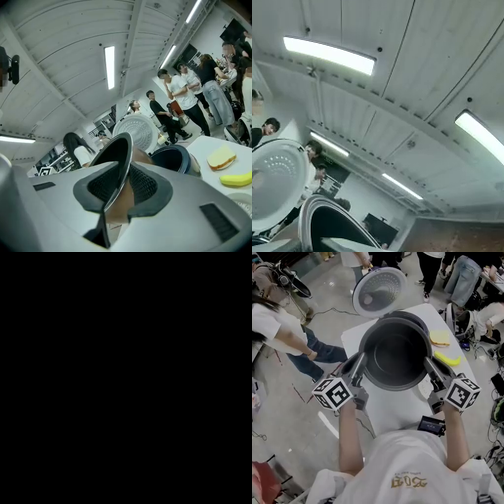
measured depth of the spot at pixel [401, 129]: 2.8m
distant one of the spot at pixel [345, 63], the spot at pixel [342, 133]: The spot at pixel [342, 133]
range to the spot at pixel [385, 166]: 4.0m
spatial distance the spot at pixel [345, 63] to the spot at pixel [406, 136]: 1.7m
